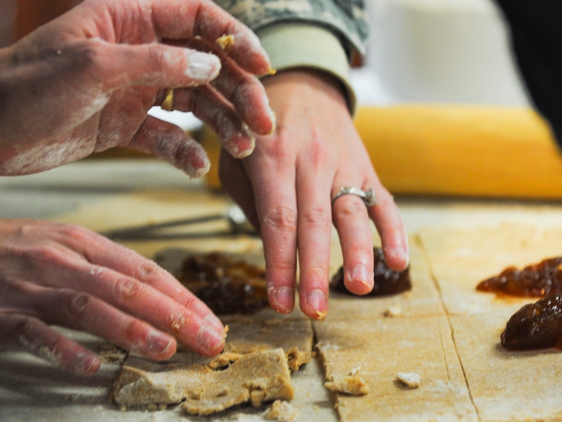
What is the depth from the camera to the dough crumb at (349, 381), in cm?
113.7
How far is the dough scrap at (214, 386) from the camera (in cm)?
113.9
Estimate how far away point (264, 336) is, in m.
1.205
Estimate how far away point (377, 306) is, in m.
1.254
